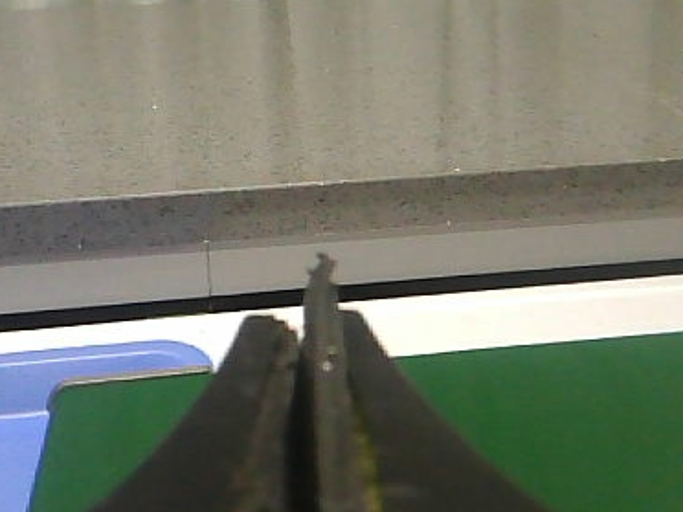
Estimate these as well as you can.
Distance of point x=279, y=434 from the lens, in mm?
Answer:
90 mm
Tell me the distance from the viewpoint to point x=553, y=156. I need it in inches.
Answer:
25.2 in
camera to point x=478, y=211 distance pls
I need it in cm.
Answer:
63.9 cm
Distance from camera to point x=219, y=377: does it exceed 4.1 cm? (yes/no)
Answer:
Yes
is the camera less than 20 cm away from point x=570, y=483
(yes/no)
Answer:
No
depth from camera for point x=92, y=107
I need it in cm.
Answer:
77.3 cm
